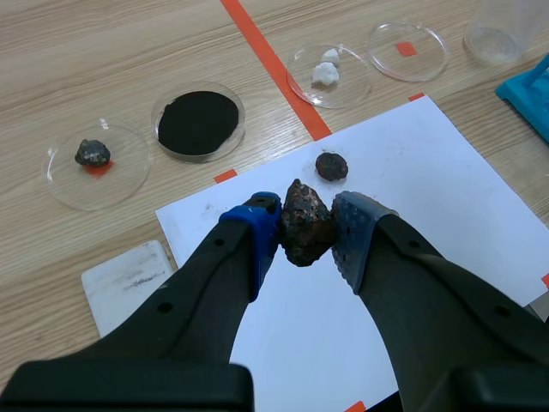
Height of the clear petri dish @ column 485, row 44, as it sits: 2.0cm
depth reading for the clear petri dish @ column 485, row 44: 36.9cm
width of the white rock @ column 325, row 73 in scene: 2.5cm
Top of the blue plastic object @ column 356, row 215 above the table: 16.0cm
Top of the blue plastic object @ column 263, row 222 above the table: 15.7cm
